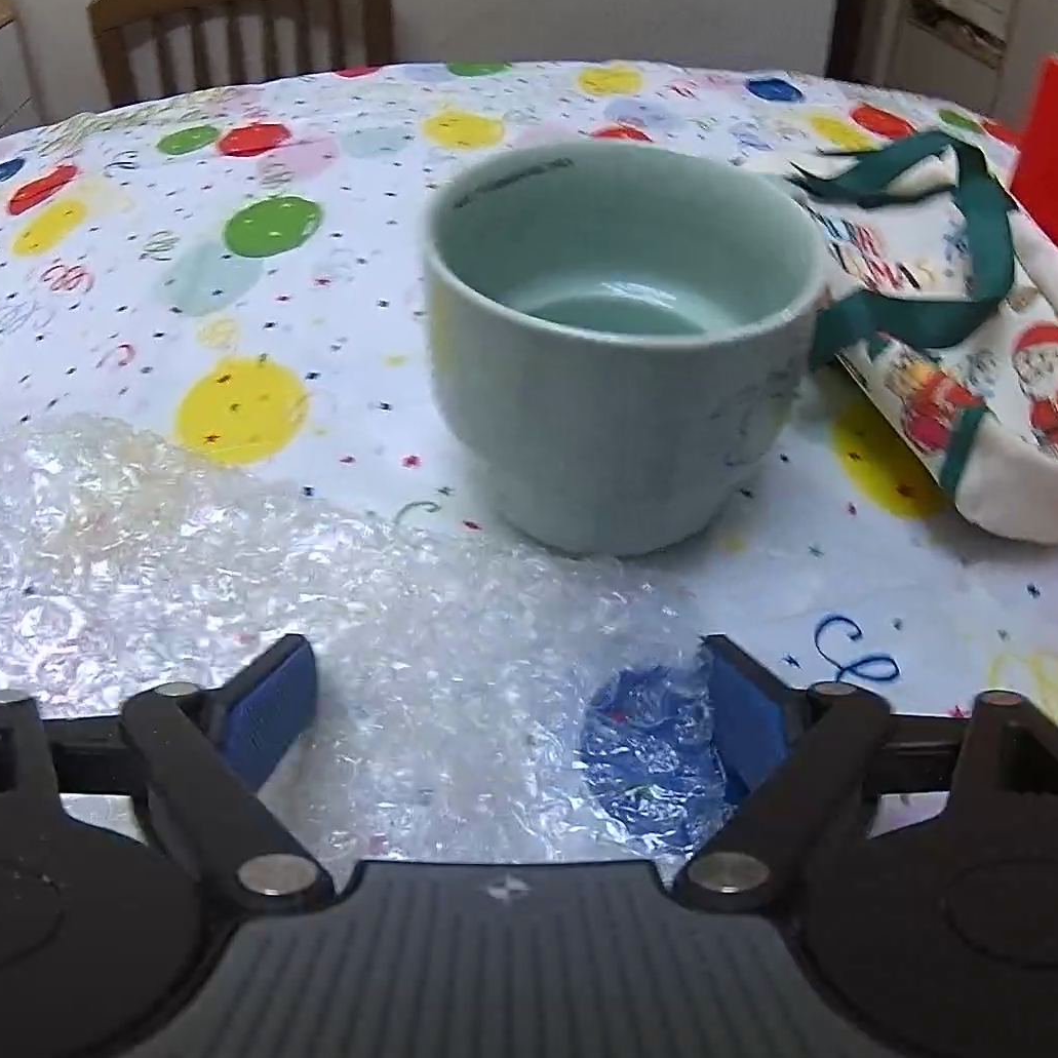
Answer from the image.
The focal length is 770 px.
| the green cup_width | 3.0 inches. |
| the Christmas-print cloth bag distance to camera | 8.2 inches. |
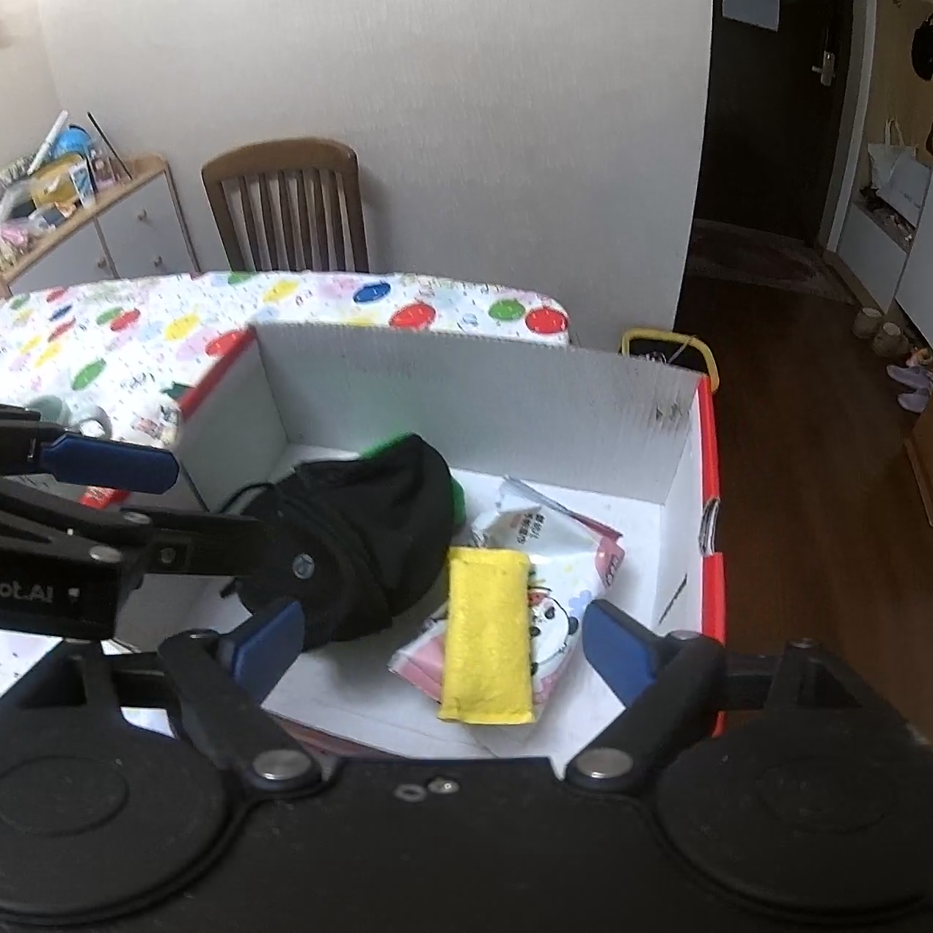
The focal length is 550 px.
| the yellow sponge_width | 1.5 inches. |
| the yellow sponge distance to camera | 9.6 inches. |
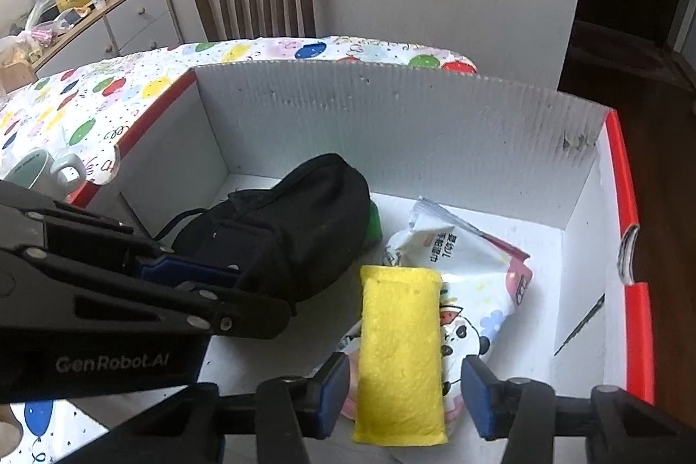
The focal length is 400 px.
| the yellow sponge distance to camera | 6.8 inches. |
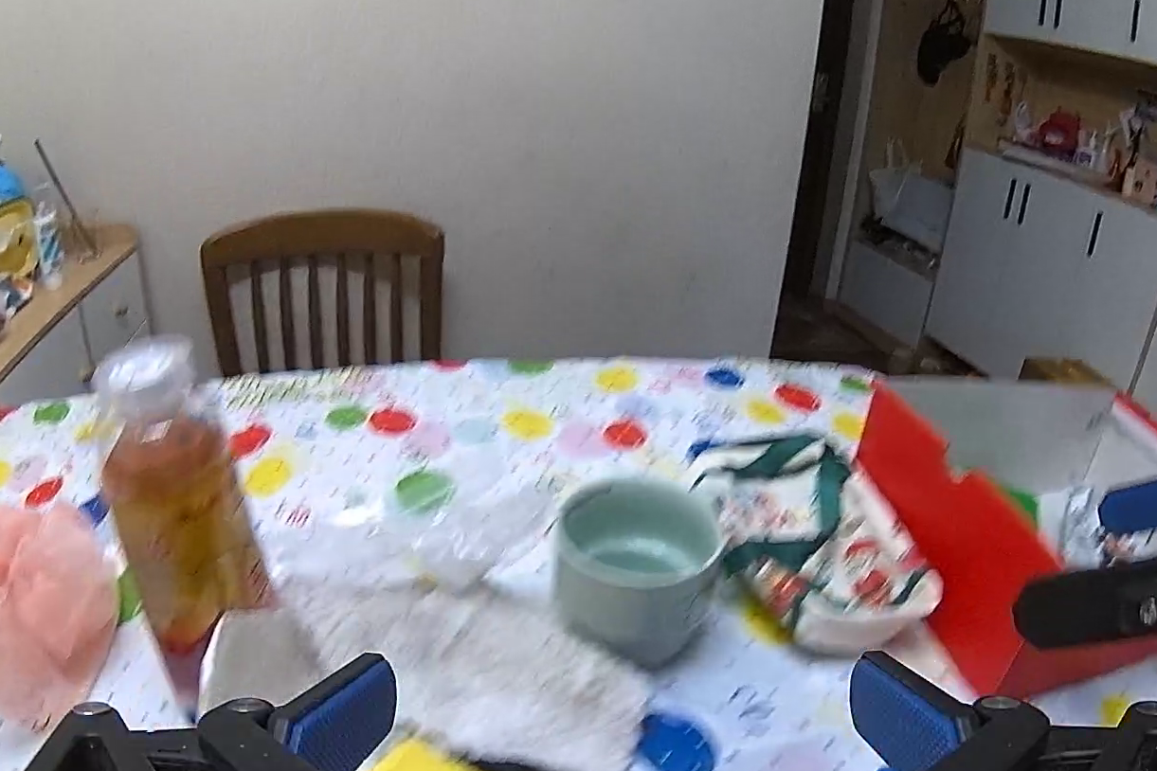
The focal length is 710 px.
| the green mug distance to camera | 16.1 inches. |
